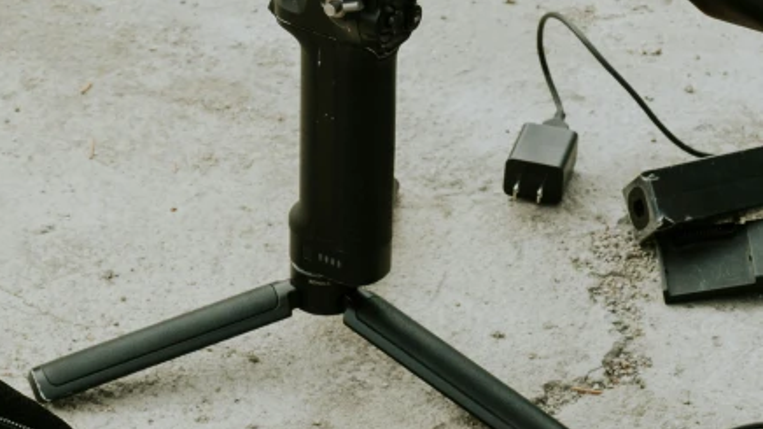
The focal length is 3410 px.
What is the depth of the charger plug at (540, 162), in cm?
158.1
